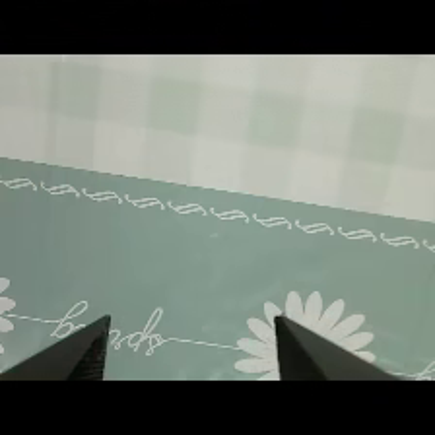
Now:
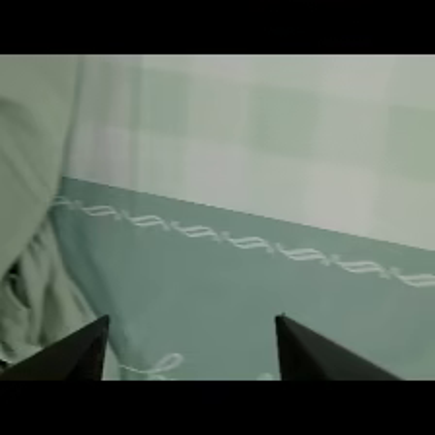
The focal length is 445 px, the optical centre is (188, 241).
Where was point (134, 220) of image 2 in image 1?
[50, 190]
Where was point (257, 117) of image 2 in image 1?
[146, 103]
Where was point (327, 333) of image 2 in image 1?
[210, 269]
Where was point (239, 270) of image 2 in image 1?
[140, 226]
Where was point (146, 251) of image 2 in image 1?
[61, 215]
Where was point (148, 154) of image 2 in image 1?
[59, 133]
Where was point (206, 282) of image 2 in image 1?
[114, 237]
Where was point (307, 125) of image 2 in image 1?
[184, 109]
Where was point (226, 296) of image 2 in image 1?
[130, 247]
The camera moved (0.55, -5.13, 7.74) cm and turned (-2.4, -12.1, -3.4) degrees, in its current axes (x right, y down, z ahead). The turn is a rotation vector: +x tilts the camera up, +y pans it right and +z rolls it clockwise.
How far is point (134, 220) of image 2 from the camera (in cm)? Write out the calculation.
In image 1: (50, 190)
Lens distortion: small
With the camera's turn undone = (50, 190) rotated by (2.4, 12.1, 3.4) degrees = (151, 168)
Parallax in y = 168 − 220 = -52 px
Pixels from centre = 168 − 241 = -73 px
Depth = (focal length × move down − pixels from centre × move ahead) / parallax = (445 × (-5.13) − (-73) × 7.74) / (-52) = (-2282.85 − (-565.02)) / (-52) = -1717.83 / (-52) = 33.0 cm
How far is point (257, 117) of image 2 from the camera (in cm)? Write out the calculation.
In image 1: (146, 103)
Lens distortion: small
With the camera's turn undone = (146, 103) rotated by (2.4, 12.1, 3.4) degrees = (249, 82)
Parallax in y = 82 − 117 = -35 px
Pixels from centre = 82 − 241 = -159 px
Depth = (focal length × move down − pixels from centre × move ahead) / parallax = (445 × (-5.13) − (-159) × 7.74) / (-35) = (-2282.85 − (-1230.66)) / (-35) = -1052.19 / (-35) = 30.1 cm
